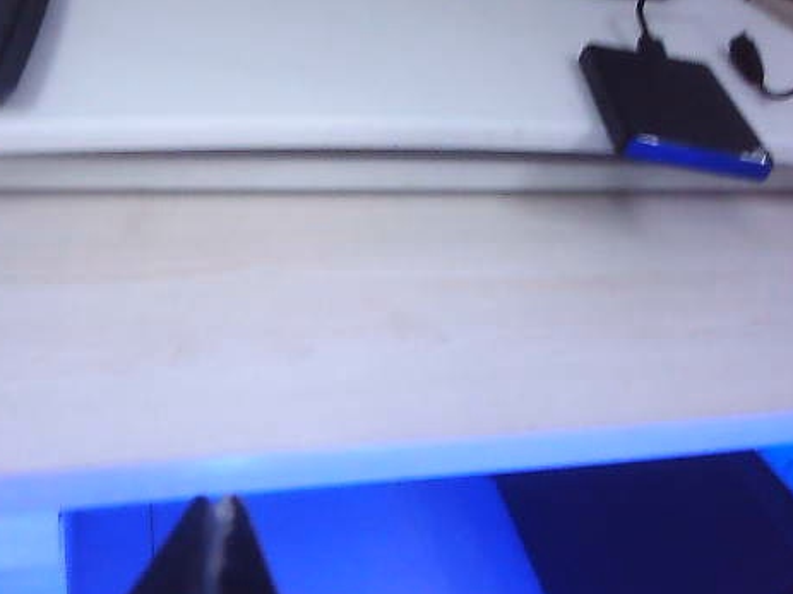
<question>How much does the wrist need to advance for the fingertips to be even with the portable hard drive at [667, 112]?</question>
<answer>roughly 13.4 inches</answer>
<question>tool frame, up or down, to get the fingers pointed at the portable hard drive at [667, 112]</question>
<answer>down</answer>
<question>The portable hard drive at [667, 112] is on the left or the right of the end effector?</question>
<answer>right</answer>
